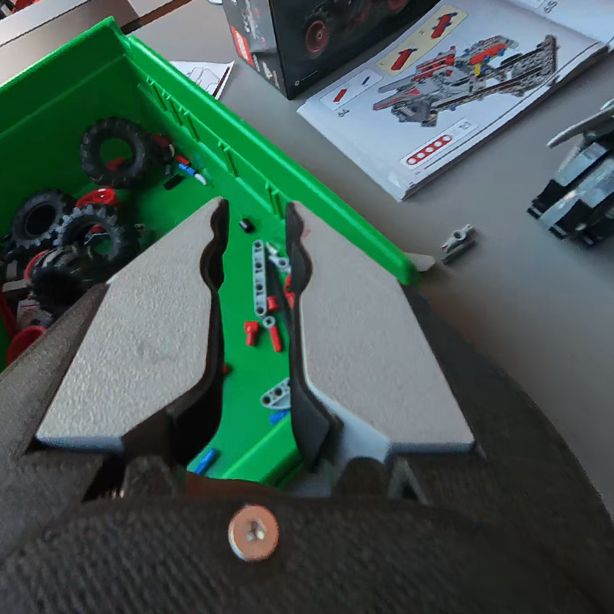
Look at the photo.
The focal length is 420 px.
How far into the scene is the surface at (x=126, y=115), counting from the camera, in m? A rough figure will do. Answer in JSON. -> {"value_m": 0.31}
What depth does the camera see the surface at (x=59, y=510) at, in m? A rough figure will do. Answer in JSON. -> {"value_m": 0.06}
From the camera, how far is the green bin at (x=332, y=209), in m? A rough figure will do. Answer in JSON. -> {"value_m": 0.18}
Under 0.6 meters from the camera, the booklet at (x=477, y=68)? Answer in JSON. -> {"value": true}
